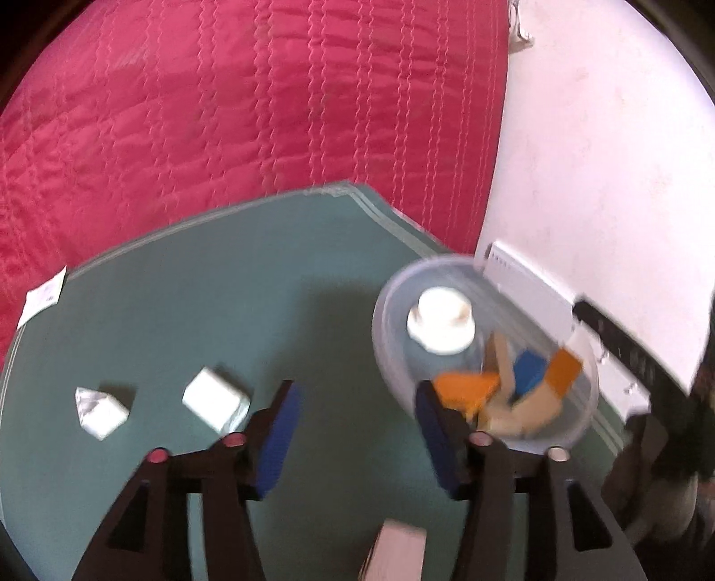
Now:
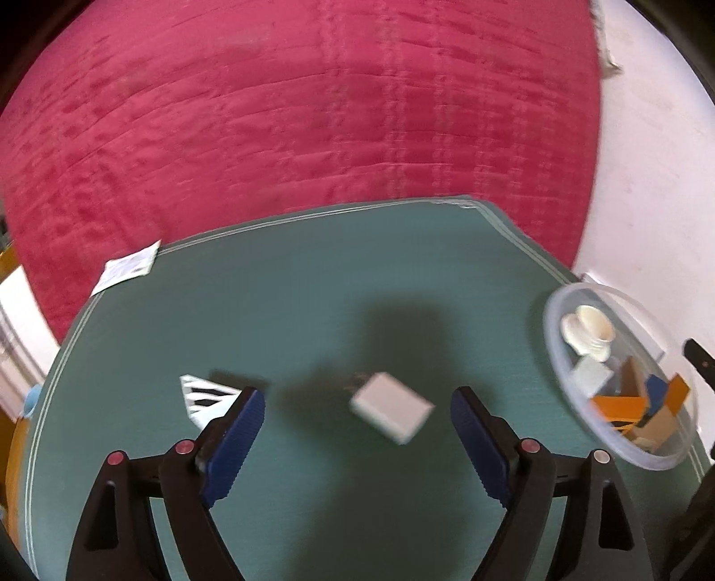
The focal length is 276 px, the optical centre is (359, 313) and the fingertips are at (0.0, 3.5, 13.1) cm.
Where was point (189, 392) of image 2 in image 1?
[81, 403]
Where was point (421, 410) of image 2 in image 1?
[235, 401]
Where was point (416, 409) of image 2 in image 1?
[232, 401]
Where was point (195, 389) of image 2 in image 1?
[81, 398]
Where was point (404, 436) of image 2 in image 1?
[219, 427]
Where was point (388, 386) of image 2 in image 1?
[207, 382]
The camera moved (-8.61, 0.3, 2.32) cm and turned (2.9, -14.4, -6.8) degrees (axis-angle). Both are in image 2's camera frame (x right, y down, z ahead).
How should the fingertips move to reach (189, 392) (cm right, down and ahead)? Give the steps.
Same point in image 1: (81, 403)
Lens distortion: too large to triangulate
Estimated depth ≈ 16.1 cm
Right of the camera ≈ -11.9 cm
Down from the camera ≈ 5.5 cm
From the fingertips = (right, down, depth) − fingertips = (-11.9, 5.5, 16.1) − (0.0, 3.5, 13.1) = (-11.9, 2.0, 3.0) cm
Between the fingers? no
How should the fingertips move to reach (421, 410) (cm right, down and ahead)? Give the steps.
Same point in image 1: (235, 401)
Lens distortion: too large to triangulate
Estimated depth ≈ 16.1 cm
Right of the camera ≈ 3.8 cm
Down from the camera ≈ 6.0 cm
From the fingertips = (right, down, depth) − fingertips = (3.8, 6.0, 16.1) − (0.0, 3.5, 13.1) = (3.8, 2.5, 3.0) cm
Between the fingers? no
